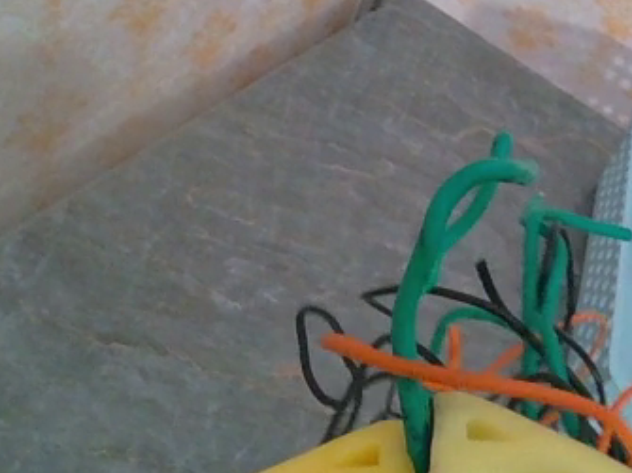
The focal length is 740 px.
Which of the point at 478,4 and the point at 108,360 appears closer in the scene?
the point at 108,360

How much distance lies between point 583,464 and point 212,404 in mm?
353

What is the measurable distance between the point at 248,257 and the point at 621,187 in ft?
0.87

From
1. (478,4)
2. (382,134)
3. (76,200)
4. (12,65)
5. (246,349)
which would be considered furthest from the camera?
(478,4)

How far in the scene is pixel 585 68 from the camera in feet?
2.22

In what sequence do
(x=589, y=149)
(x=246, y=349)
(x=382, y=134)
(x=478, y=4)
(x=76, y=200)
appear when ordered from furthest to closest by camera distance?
1. (x=478, y=4)
2. (x=589, y=149)
3. (x=382, y=134)
4. (x=76, y=200)
5. (x=246, y=349)

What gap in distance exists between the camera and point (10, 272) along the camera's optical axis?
0.43 metres

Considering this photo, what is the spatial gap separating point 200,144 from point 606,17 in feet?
1.27

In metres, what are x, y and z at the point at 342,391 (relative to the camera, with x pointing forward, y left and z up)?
(0.434, -0.016, -0.087)

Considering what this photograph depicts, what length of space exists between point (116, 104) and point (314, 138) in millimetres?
142

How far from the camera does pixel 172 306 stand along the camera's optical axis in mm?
442

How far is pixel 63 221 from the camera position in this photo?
1.507 ft

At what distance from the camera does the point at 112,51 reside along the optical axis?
0.46 meters

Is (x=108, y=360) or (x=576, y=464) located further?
(x=108, y=360)

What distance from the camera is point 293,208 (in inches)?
20.11

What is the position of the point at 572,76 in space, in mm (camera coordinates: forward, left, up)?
(688, -250, 156)

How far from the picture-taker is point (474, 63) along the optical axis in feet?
2.25

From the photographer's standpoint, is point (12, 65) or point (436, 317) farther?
point (436, 317)

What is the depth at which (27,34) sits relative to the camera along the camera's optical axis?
0.40m

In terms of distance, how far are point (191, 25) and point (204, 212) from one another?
0.437 ft

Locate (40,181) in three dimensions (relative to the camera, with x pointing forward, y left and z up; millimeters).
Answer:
(494, 173, 36)

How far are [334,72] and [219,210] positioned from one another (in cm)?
19.0

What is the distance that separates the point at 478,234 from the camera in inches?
21.22
